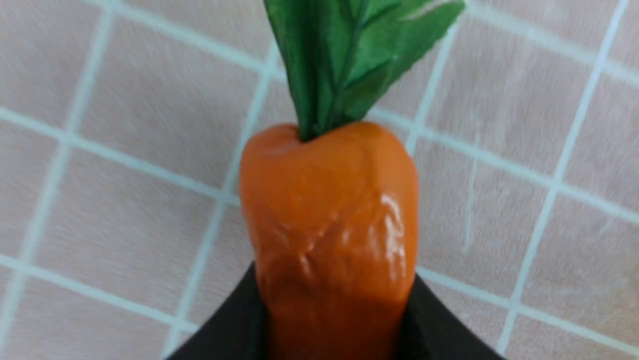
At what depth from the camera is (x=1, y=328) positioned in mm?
129

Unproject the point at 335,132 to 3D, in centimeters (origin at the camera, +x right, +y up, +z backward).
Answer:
(0.3, 1.0, -8.8)

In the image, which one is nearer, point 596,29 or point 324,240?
point 324,240

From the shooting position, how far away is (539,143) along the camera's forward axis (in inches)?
5.35

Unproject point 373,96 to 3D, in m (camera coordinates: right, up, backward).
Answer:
(0.010, 0.018, -0.091)

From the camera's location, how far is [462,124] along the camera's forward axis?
5.27 inches

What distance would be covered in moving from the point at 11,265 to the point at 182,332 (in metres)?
0.051

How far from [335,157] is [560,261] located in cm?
9.5

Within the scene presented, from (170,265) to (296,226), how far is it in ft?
0.219

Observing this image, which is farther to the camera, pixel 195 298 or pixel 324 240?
pixel 195 298

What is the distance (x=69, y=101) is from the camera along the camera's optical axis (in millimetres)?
126

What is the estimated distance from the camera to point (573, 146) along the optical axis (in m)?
0.137

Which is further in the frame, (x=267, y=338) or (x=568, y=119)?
(x=568, y=119)

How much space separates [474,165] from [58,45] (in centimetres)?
12.3

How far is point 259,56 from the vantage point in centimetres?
13.0

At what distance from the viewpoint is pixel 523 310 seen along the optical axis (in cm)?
13.9

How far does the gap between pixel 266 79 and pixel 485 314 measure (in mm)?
97

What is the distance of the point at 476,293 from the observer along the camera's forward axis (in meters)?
0.138

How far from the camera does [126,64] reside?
0.126 meters

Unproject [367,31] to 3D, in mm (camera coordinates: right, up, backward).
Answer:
(8, 28, -83)

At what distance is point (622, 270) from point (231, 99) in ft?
0.431
